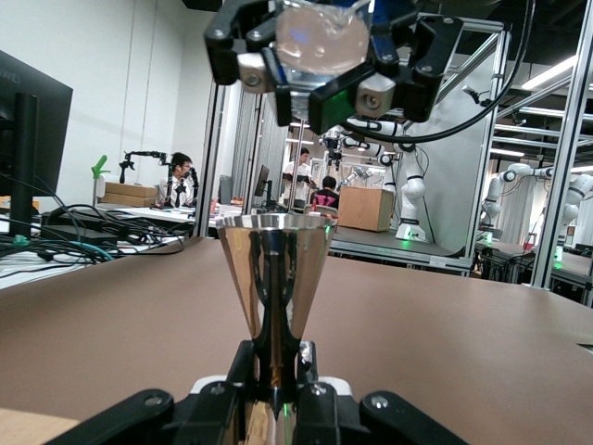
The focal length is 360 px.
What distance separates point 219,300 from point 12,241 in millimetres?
429

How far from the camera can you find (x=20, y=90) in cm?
82.9

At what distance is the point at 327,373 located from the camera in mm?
403

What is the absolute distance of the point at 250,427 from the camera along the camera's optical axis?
0.411 ft

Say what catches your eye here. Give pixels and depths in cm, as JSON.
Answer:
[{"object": "measuring cup", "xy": [277, 278], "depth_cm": 11.6}]

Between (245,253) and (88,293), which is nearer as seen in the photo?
(245,253)

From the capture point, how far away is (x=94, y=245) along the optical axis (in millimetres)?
866

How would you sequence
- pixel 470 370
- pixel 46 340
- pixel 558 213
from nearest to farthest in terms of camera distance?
pixel 46 340 < pixel 470 370 < pixel 558 213

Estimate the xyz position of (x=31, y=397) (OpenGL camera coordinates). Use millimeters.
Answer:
(-217, -138, -288)

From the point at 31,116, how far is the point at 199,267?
0.49 meters

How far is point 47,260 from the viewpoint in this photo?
0.71 meters

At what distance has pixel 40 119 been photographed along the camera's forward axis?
90.7 cm

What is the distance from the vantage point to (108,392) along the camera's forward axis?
30.9 cm

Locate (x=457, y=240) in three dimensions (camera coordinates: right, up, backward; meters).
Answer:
(0.880, -0.078, -2.000)

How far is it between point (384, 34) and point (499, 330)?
2.017 feet

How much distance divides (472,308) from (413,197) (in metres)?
1.73

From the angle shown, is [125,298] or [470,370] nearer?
[470,370]

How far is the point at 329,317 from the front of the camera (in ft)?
1.96
